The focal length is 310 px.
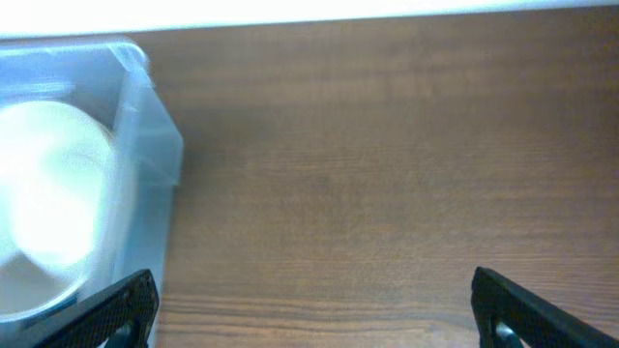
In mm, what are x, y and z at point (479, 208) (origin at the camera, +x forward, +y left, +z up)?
(352, -194, -40)

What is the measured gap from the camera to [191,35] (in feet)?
1.565

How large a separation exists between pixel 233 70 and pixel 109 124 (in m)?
0.177

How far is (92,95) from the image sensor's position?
0.328 meters

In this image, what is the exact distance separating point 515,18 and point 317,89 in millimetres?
318

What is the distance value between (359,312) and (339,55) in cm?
33.6

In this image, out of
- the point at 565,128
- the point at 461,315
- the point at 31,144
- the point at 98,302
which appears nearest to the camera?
the point at 98,302

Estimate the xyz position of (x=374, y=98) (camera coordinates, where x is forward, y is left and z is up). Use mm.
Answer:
(416, -90, 99)

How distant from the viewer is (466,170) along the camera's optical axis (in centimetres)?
37.1

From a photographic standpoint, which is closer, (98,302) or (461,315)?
(98,302)

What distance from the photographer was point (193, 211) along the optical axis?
366mm

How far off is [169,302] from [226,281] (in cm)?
6.3

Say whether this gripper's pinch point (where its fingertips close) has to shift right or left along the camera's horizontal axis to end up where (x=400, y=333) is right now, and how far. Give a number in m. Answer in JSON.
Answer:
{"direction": "right", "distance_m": 0.093}

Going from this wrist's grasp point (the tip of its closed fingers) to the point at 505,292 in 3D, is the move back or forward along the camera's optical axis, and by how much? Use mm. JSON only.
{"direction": "back", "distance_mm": 17}

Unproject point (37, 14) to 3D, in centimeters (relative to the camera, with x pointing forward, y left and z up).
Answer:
(45.2, 39.1, 22.9)

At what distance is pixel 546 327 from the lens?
0.065 metres

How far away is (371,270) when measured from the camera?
33.1 cm

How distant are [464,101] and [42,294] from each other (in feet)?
1.722

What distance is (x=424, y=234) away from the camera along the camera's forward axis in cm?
34.4

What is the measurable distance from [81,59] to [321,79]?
27.2 centimetres

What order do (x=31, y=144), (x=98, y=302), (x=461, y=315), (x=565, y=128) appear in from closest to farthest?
(x=98, y=302) → (x=461, y=315) → (x=31, y=144) → (x=565, y=128)

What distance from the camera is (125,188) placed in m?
0.250

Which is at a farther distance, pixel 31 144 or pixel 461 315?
pixel 31 144

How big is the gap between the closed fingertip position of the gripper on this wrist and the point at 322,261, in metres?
0.251

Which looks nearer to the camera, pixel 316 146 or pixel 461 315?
pixel 461 315

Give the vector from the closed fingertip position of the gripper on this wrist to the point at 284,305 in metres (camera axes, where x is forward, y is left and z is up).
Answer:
(0.227, 0.022, -0.102)

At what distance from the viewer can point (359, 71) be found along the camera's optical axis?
17.13 inches
